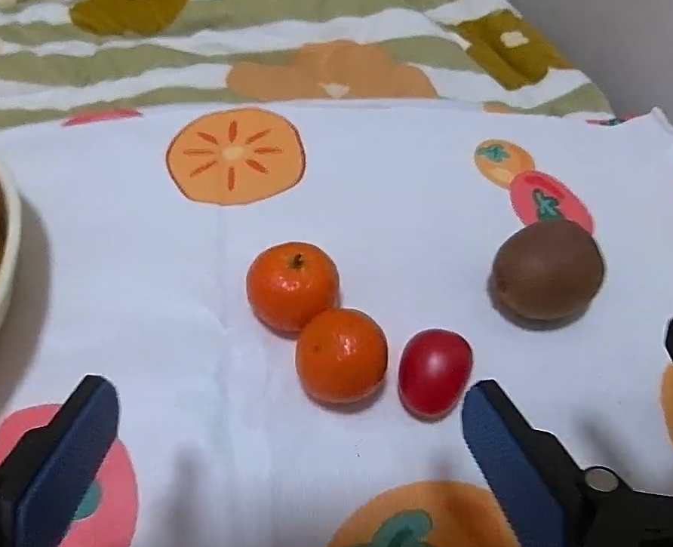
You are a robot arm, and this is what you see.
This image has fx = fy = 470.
Q1. Where along the depth axis is pixel (278, 468), counting from the camera?
A. 31.7cm B. 17.0cm
A1. B

Q2. What's the camera depth reading for pixel (67, 350)?
A. 36.3cm B. 25.8cm C. 18.3cm D. 51.1cm
A2. C

Q3. Say how much deeper pixel (653, 112) sits than pixel (371, 385).
A. 14.6cm B. 20.6cm
A3. A

